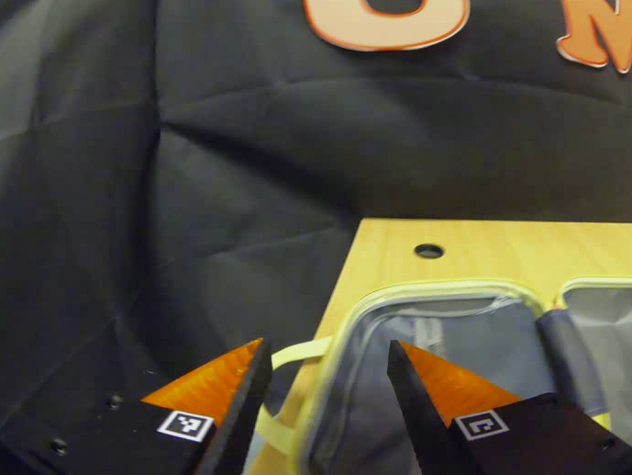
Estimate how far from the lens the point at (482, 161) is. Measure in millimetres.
509 millimetres
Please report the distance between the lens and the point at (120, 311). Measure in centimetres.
51 centimetres
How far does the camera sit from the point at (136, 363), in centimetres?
52 centimetres
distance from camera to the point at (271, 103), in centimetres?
53 centimetres
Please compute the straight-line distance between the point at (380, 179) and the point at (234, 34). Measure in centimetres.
47 centimetres
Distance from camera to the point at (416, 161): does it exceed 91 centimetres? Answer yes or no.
no
